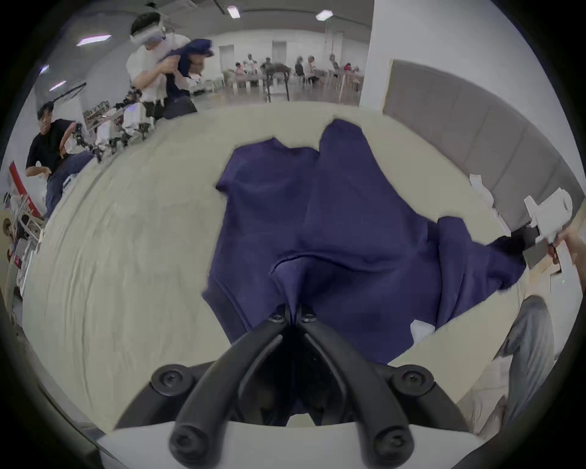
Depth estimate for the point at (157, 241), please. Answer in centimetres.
21 centimeters.

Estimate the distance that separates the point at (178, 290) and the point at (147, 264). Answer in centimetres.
7 centimeters.

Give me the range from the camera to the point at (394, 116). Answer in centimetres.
73 centimeters.

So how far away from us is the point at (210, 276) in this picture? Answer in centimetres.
18 centimeters.

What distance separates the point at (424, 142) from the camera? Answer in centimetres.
56 centimeters.

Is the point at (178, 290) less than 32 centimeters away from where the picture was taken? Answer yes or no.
Yes.

